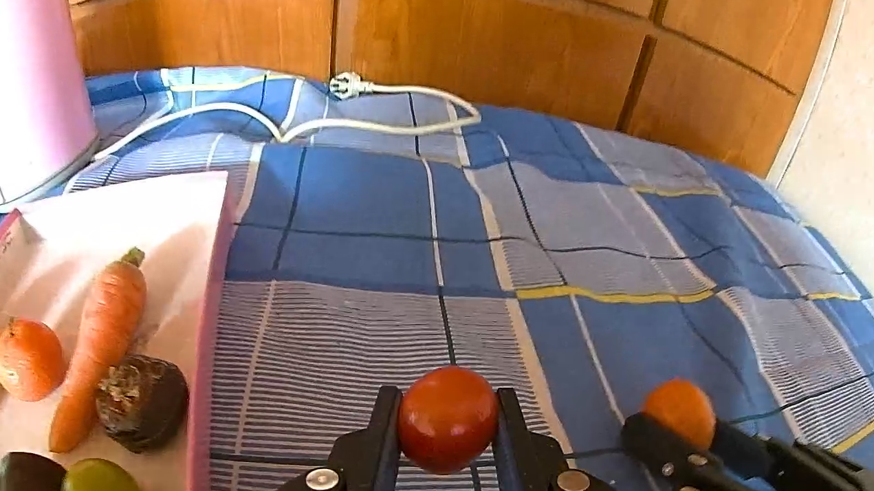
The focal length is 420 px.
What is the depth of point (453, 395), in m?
0.104
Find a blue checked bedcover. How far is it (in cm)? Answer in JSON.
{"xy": [584, 266], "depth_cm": 27.5}
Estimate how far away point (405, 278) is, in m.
0.237
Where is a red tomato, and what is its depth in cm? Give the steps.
Position in the image: (450, 412)
Edges: (408, 456), (485, 380)
Apparent size = sqrt((485 - 408)^2 + (456 - 380)^2) = 108 px
True size: about 2.8 cm
Distance = focal length * true size / apparent size = 420 * 2.8 / 108 = 10.9 cm
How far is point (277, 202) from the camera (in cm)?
26.9
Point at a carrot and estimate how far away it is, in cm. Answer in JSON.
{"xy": [117, 291], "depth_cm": 15.2}
